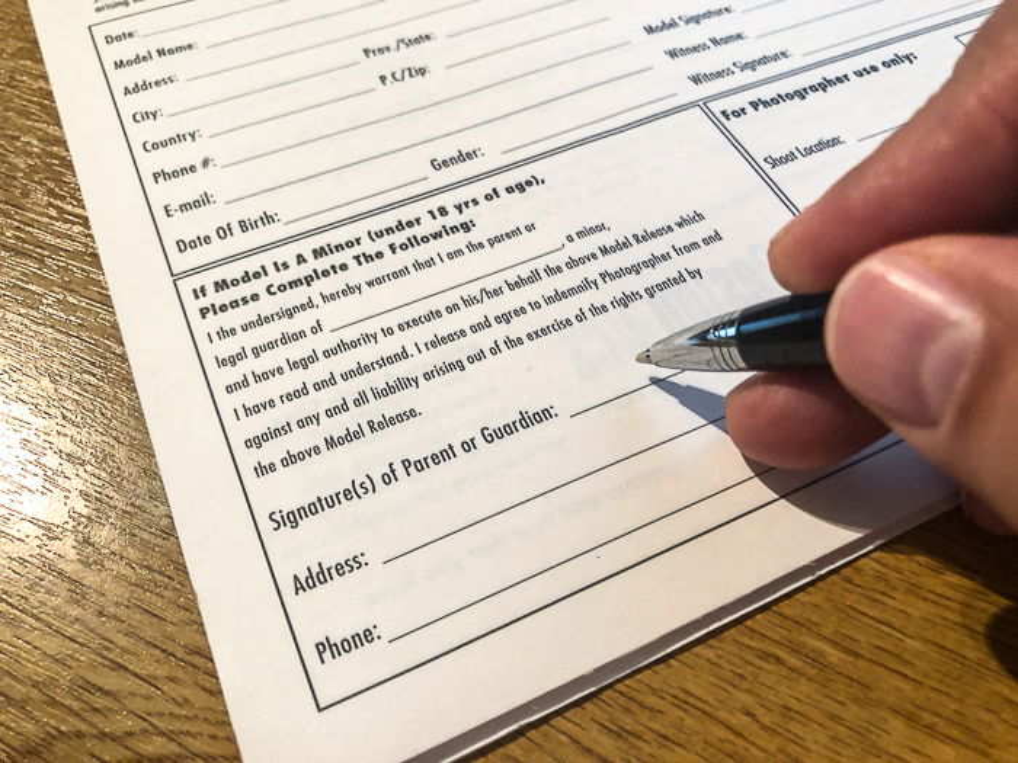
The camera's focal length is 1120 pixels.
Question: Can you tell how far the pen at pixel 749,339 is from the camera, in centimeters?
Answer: About 17.3 centimeters.

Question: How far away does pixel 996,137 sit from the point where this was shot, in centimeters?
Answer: About 17.8 centimeters.

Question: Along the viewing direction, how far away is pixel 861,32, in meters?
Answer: About 0.234 meters.

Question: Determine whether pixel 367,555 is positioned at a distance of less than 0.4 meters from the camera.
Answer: Yep.

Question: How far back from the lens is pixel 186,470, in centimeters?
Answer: About 18.0 centimeters.

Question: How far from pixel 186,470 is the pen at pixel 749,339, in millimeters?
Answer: About 92 millimeters.

